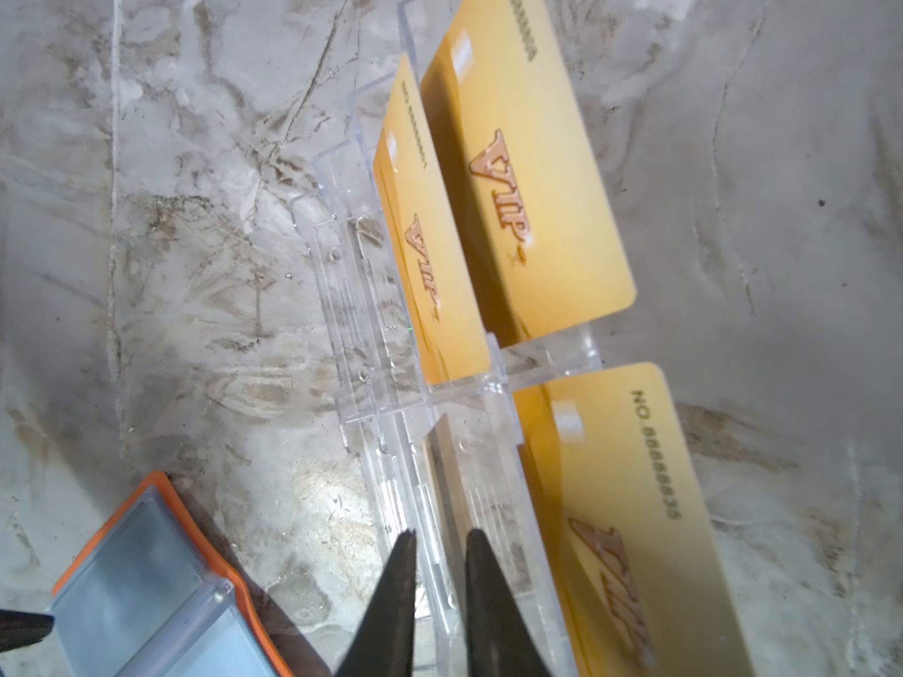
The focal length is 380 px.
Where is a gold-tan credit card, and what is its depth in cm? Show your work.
Position in the image: (446, 322)
Edge pixels: (390, 95), (460, 377)
Size in the image = √((460 - 390)² + (377 - 95)²) = 291 px
Actual size ≈ 8.4 cm
Distance = focal length × actual size / size in the image = 380 × 8.4 / 291 = 11.0 cm
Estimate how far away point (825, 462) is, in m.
0.16
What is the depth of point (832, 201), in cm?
16.7
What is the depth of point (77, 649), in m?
0.20
